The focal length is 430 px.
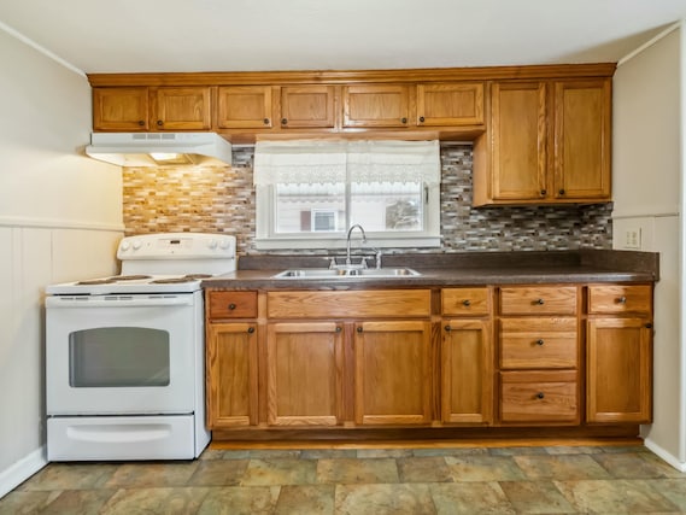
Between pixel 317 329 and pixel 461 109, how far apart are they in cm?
156

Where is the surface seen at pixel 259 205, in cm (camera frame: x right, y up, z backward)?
(-56, 35, -296)

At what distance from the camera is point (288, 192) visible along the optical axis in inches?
118

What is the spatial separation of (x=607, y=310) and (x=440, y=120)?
1413mm

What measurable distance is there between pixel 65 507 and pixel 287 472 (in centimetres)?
96

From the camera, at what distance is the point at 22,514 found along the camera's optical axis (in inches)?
72.6

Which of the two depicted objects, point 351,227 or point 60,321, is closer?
point 60,321

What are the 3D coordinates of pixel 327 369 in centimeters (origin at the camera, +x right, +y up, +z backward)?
(-8, -60, -234)

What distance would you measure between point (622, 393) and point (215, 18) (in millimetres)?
2789

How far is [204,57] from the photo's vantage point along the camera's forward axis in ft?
7.89

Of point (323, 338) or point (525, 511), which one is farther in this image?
point (323, 338)

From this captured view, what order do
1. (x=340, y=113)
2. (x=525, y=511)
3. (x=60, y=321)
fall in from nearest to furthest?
(x=525, y=511) < (x=60, y=321) < (x=340, y=113)

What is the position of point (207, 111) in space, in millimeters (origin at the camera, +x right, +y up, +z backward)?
(-814, 880, -2629)

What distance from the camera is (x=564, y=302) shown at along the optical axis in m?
2.30

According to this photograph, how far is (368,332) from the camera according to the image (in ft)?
7.62

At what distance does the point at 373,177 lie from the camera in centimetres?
288

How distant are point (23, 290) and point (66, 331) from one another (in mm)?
277

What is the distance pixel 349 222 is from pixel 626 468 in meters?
2.05

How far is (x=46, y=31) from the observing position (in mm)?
2106

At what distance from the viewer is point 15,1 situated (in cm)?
185

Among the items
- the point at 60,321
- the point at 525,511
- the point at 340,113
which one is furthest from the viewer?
the point at 340,113

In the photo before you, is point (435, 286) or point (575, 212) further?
point (575, 212)

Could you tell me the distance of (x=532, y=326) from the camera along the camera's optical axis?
2312 millimetres
